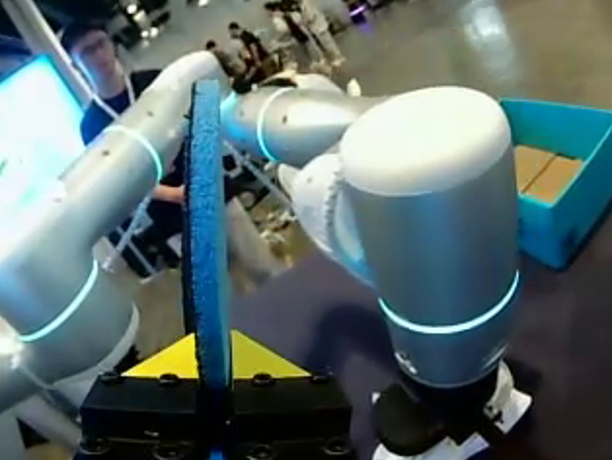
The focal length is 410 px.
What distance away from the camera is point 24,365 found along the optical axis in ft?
1.099

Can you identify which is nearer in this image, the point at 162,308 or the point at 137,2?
the point at 162,308

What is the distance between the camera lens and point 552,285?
2.046 ft

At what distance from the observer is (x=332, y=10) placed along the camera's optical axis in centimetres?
689.6

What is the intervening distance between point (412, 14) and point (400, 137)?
7.263 m

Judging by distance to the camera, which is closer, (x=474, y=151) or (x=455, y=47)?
(x=474, y=151)

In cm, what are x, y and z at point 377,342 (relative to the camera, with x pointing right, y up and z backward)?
(14.1, -21.3, -75.9)

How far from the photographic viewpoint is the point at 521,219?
0.668 m

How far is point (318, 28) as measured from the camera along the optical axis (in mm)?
5954

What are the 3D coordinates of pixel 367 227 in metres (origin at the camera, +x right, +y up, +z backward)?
(0.033, 0.001, -0.215)

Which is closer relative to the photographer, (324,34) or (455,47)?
(455,47)

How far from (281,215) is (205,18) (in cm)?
497.7

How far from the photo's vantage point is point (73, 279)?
35.5 cm

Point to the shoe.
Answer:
(449,453)

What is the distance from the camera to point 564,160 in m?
0.816

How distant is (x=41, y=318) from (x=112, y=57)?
1.361 m

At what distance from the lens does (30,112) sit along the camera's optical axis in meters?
1.523

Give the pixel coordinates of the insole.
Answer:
(209, 211)

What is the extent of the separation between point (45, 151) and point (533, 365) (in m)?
1.963
